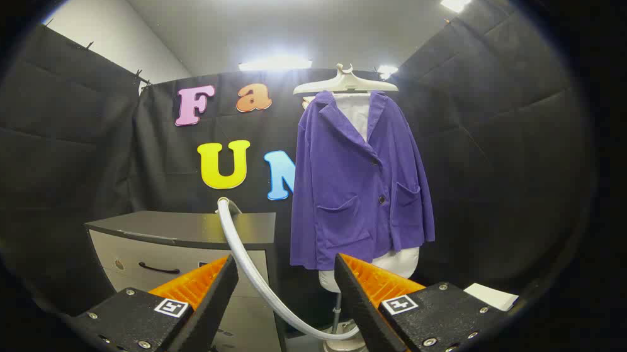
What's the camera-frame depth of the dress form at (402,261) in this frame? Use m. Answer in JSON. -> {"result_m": 0.565}
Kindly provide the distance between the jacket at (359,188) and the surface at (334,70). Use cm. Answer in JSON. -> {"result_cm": 114.1}
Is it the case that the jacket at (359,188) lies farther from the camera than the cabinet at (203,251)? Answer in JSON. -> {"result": true}
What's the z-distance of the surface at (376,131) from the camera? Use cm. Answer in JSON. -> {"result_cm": 60.9}
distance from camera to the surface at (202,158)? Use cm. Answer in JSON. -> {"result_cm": 105.8}
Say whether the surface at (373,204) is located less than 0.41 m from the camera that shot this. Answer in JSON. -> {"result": false}
